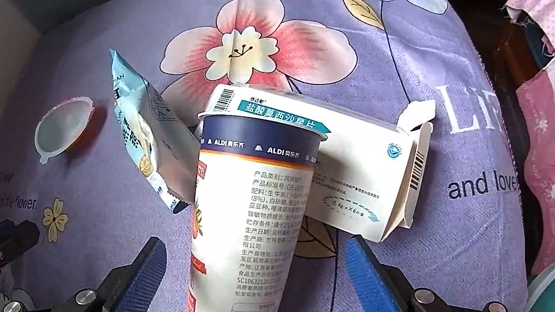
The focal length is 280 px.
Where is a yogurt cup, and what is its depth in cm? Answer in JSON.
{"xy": [255, 163], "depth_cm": 10.1}
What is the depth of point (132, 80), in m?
0.157
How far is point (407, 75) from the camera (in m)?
0.177
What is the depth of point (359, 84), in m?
0.184
